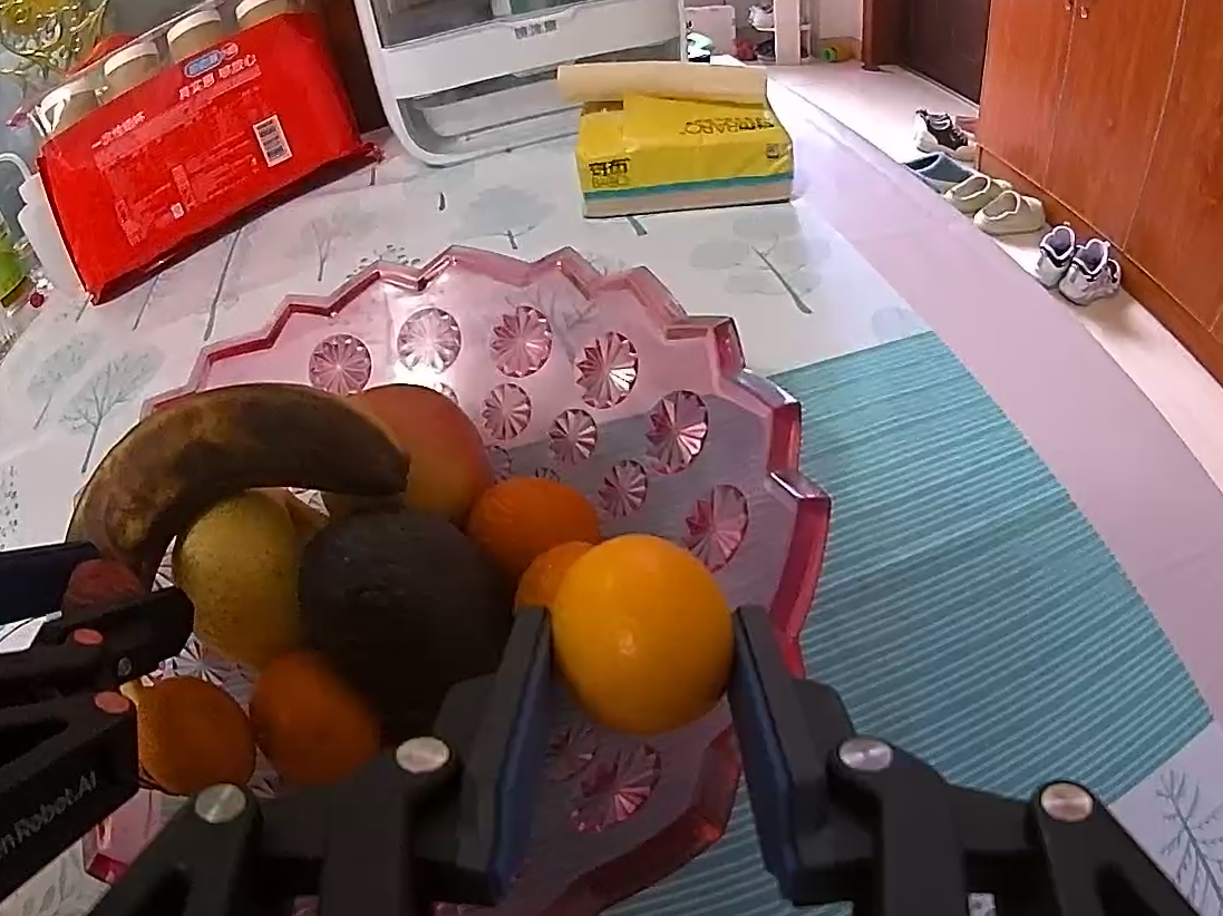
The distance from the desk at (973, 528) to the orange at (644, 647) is 19.5 cm.
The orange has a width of 2.9 cm.
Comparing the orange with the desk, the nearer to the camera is the orange.
